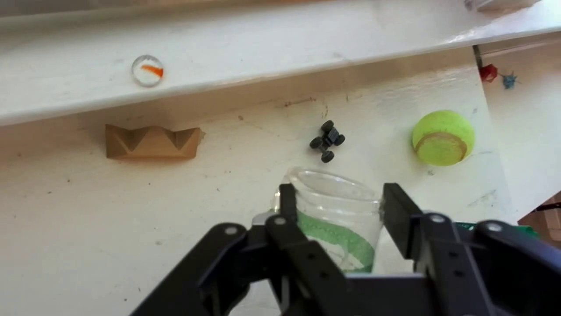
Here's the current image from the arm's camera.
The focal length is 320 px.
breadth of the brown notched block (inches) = 0.9
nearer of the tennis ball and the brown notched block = brown notched block
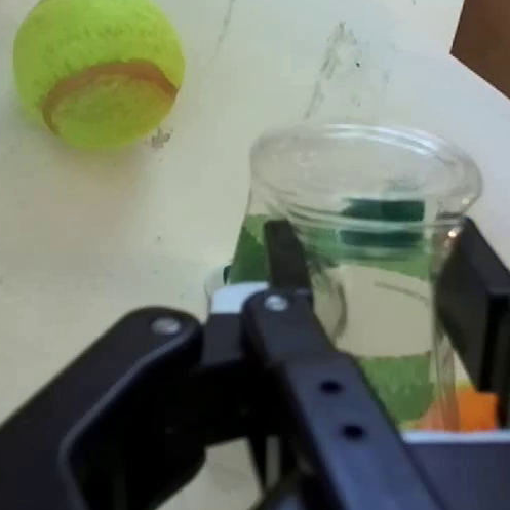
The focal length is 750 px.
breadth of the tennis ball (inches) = 2.3
